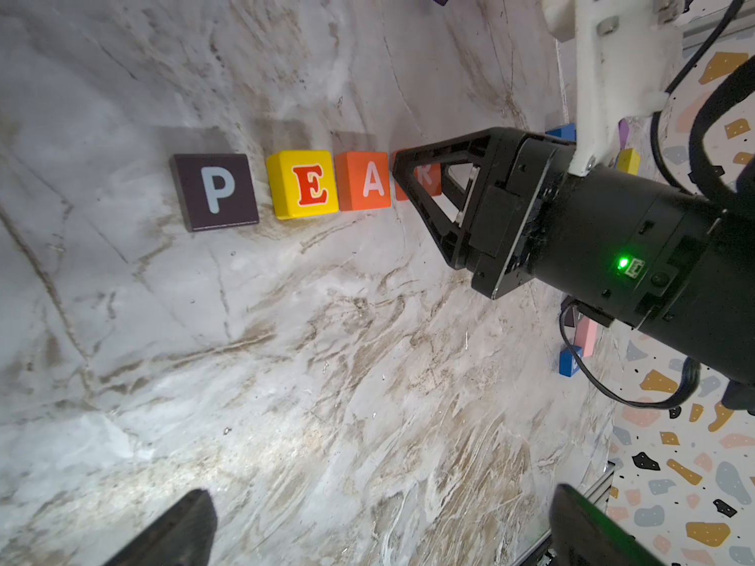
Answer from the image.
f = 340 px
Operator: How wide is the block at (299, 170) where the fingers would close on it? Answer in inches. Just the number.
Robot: 1.3
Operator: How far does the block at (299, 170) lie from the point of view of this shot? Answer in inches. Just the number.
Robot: 6.5
